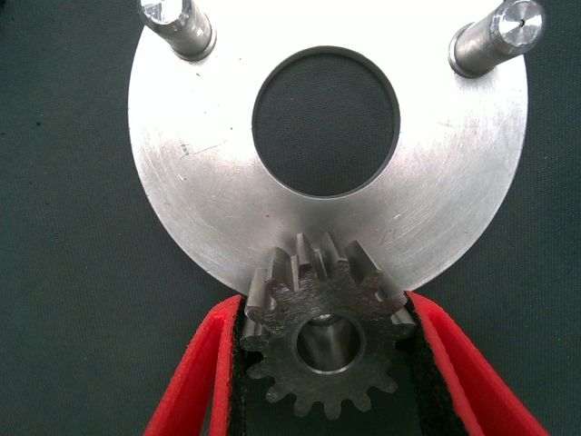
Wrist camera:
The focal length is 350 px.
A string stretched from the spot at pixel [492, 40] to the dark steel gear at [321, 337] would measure 9.1 cm.
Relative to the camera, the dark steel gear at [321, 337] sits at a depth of 9.0 cm.
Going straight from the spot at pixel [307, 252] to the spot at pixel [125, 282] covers 8.7 cm.
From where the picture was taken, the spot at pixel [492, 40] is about 9.3 cm away.
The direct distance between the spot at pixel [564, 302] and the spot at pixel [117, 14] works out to 19.8 cm.
